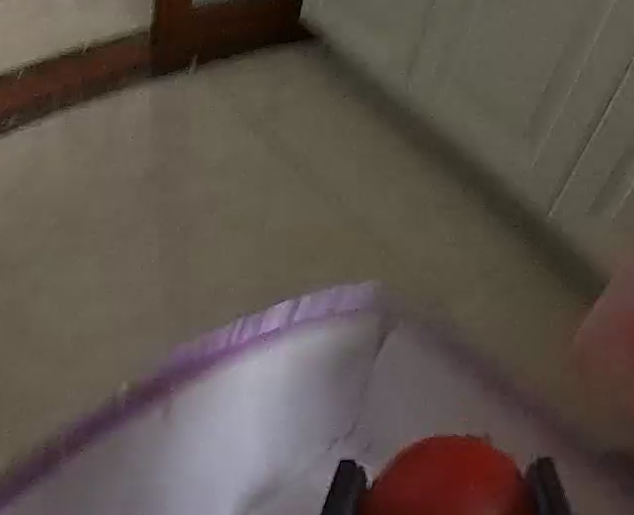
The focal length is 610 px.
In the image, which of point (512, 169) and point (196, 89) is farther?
point (196, 89)

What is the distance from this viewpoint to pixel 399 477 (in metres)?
0.102

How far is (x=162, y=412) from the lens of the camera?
176 mm

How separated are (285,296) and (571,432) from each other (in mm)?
780

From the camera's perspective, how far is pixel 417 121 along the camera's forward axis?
126.3cm

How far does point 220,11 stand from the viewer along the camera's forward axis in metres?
1.359

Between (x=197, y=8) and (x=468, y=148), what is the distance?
730 mm

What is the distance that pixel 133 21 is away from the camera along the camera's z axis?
1.458 metres

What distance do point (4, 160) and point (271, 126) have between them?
0.552 metres

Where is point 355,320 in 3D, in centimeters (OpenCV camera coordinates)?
(1.3, 2.1, 20.2)

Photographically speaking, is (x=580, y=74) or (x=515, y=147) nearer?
(x=580, y=74)

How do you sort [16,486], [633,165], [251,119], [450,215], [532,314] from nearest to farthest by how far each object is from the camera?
[16,486]
[633,165]
[532,314]
[450,215]
[251,119]

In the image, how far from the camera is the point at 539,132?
93.5 cm

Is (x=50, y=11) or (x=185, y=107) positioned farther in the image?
(x=50, y=11)

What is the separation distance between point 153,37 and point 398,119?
2.016ft

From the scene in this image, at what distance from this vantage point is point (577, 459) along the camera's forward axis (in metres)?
0.169

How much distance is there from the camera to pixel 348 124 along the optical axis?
125.4 cm

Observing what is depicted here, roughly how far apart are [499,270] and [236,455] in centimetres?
87.2

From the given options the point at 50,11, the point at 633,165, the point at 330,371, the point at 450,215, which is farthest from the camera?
the point at 50,11

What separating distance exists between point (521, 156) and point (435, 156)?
9.91 inches

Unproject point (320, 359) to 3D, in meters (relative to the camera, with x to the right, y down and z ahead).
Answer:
(0.001, 0.035, 0.210)

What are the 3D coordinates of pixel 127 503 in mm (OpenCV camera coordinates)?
(-68, 80, 188)

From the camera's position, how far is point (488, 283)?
997 millimetres
